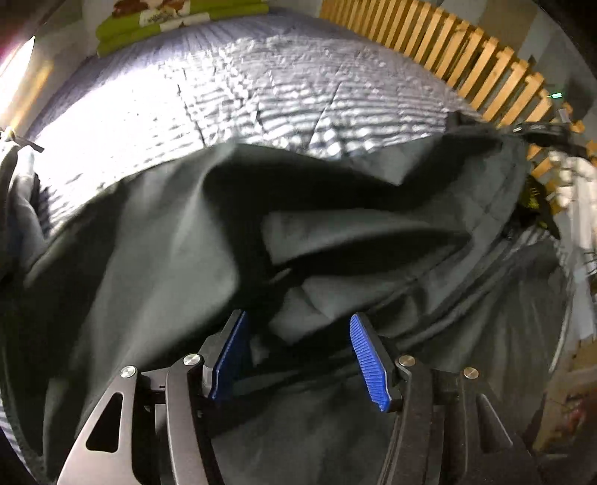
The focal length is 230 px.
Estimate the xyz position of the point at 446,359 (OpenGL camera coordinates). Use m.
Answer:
(0.124, -0.089, -0.150)

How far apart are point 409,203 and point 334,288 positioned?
4.63 inches

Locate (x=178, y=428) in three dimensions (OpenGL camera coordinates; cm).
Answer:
(-3.4, -4.9, -4.3)

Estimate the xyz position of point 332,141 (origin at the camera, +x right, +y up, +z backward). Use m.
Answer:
(0.039, 0.134, -0.250)

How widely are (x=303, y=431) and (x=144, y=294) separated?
14.9cm

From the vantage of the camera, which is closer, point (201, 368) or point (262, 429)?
point (201, 368)

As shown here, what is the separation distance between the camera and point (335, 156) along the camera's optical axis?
0.24 metres

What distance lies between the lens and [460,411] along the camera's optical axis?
4.8 centimetres

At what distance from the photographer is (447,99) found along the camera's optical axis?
0.41 m

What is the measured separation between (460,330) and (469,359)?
0.03 m

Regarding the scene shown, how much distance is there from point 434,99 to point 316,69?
288mm

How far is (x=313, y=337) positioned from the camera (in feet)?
0.47

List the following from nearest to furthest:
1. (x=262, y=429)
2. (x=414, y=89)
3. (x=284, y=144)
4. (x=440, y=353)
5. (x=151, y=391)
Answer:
(x=151, y=391)
(x=262, y=429)
(x=440, y=353)
(x=284, y=144)
(x=414, y=89)

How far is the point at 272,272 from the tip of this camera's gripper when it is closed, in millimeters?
40

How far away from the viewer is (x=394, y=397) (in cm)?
6.0

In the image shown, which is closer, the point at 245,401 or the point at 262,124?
the point at 245,401

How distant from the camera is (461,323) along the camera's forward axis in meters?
0.16

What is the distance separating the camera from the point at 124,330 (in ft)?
0.42

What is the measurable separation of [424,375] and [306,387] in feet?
0.32

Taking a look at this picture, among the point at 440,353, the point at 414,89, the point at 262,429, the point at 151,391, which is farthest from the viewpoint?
the point at 414,89

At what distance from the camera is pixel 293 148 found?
0.24 metres

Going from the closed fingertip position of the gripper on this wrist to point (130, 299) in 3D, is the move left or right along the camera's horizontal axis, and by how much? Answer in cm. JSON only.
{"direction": "left", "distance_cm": 12.8}

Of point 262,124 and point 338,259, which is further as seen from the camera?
point 262,124

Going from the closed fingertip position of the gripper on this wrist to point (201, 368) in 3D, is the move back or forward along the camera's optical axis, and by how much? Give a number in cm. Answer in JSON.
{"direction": "back", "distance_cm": 5.7}

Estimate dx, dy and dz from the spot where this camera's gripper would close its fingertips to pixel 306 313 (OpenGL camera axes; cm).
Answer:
(0.5, -0.5, -1.9)

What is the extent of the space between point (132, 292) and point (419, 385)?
18.6 cm

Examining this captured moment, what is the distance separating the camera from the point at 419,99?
1.167 ft
